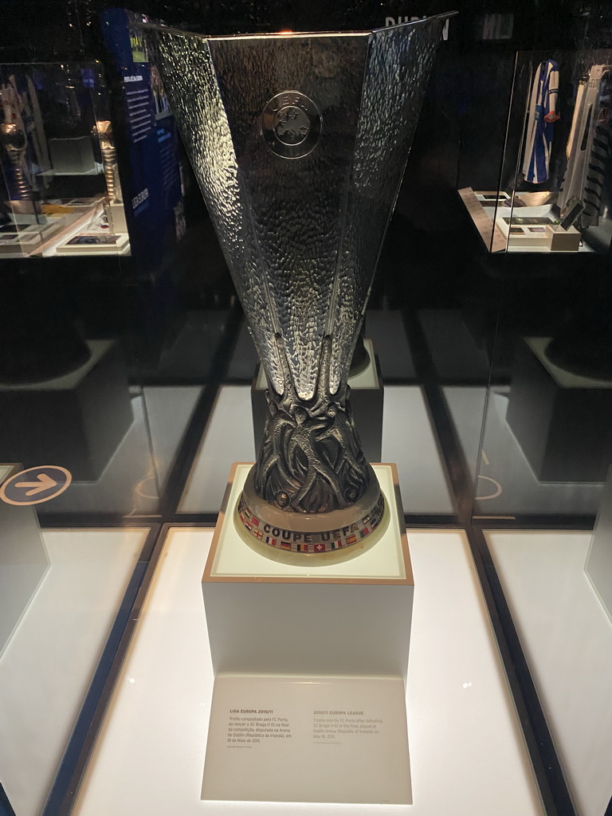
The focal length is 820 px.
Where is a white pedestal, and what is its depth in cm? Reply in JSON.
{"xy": [310, 602], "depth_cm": 113.4}
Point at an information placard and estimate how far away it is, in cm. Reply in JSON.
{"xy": [307, 739], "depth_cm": 113.8}
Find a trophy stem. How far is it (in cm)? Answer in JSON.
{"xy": [311, 448], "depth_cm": 108.7}
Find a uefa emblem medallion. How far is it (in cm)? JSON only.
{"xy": [291, 124], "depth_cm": 85.6}
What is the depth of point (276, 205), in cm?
90.9
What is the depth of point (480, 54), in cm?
124.4
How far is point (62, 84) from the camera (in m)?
1.199
